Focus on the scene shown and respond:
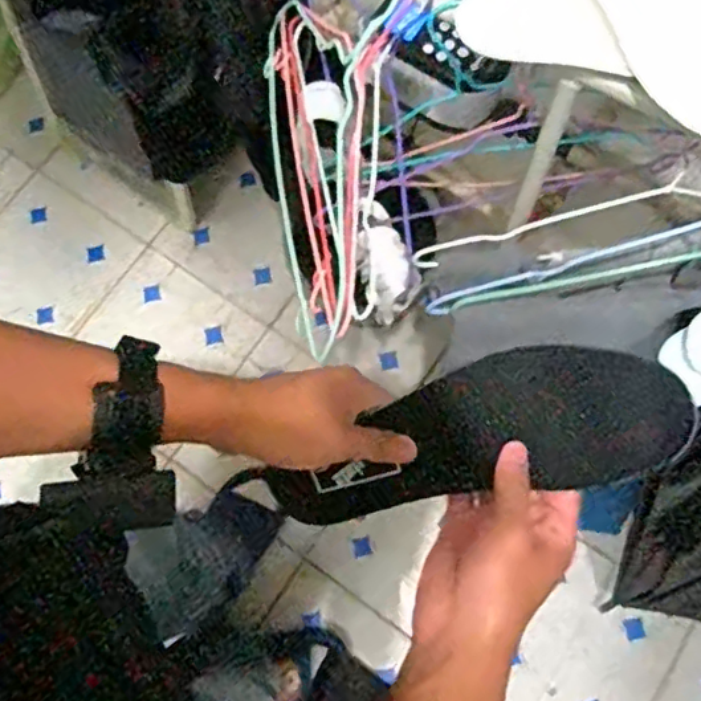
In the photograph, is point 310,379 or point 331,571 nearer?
point 310,379

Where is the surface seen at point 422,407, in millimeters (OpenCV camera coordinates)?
(45, 35, 463)

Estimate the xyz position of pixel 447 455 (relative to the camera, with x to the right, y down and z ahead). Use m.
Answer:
(0.061, 0.065, 0.465)

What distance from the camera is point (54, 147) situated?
58.16 inches

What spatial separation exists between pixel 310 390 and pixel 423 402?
0.231ft

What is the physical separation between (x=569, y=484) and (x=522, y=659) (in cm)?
92.9

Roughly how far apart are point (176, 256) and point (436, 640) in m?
1.117

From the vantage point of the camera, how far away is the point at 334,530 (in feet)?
4.249

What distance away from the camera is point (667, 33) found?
1.716 feet

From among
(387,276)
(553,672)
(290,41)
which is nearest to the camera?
(387,276)

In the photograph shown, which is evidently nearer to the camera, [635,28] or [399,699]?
[399,699]

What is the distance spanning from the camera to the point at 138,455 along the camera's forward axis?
0.409m

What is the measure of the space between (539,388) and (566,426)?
1.05 inches

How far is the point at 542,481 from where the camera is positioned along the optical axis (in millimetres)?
448

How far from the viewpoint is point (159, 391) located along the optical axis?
0.407m

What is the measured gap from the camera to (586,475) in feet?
1.440

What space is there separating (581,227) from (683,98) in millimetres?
239

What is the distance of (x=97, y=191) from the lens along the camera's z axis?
143.8 cm

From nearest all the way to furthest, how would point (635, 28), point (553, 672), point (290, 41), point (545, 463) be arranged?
point (545, 463) < point (635, 28) < point (290, 41) < point (553, 672)

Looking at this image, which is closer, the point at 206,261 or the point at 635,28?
the point at 635,28

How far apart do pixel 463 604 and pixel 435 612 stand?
0.017 metres

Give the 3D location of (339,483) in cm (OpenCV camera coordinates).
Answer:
(-0.7, 8.8, 50.1)

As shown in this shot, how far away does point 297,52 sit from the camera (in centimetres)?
76.7
